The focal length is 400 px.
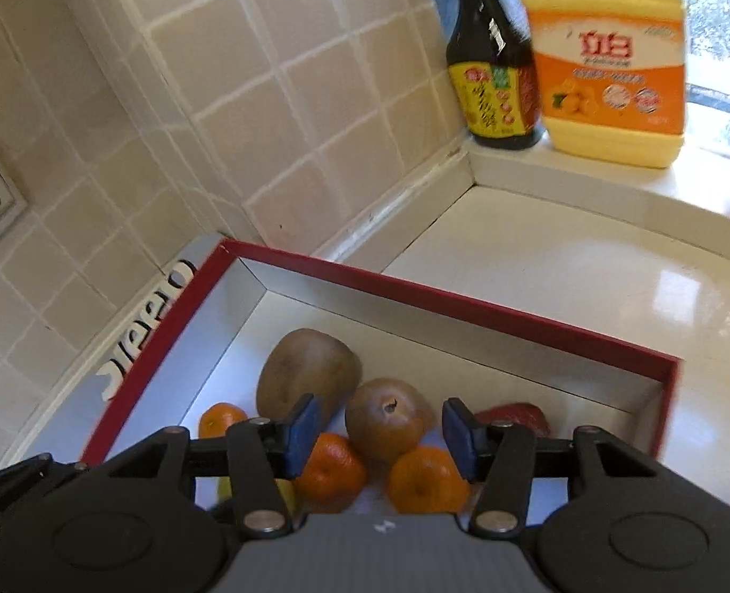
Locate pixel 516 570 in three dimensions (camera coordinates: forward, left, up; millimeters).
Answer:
(42, -20, -38)

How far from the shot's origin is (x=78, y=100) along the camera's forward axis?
10.88 inches

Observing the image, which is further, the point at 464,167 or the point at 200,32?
the point at 464,167

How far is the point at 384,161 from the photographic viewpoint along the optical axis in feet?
1.034

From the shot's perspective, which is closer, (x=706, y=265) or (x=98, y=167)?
(x=706, y=265)

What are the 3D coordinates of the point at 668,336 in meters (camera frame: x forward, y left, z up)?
(0.189, -0.184, -0.024)

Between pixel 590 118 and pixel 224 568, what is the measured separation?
13.07 inches

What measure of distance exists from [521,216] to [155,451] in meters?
0.313

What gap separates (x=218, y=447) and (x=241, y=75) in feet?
0.744

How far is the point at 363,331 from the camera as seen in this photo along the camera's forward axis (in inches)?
9.92

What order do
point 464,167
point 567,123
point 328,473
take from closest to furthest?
point 328,473 → point 567,123 → point 464,167

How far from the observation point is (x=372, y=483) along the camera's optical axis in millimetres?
195

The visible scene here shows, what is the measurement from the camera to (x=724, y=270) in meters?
0.193

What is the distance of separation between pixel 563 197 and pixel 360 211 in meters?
0.171

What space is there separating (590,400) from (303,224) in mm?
226

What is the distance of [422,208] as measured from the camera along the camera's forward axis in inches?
13.48

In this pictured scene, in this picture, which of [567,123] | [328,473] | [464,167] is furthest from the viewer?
[464,167]

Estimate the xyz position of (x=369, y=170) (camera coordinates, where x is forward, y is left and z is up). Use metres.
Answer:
(0.311, -0.003, 0.102)

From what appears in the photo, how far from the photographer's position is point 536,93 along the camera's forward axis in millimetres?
289

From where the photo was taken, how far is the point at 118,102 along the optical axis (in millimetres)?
302

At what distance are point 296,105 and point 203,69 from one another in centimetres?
7.3

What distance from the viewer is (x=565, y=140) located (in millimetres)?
279

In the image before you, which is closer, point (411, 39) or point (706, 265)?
point (706, 265)
